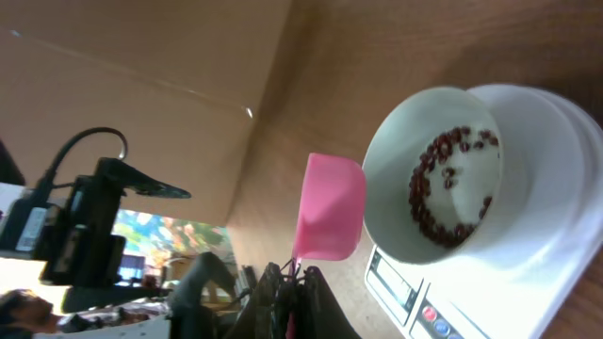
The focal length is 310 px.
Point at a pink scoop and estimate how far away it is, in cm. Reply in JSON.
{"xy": [334, 189], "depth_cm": 10.5}
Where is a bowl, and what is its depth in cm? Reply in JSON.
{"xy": [443, 108], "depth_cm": 22.0}
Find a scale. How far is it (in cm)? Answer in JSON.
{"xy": [443, 301], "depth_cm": 23.7}
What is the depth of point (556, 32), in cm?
22.6
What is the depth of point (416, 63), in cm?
35.6
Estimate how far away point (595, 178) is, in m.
0.166
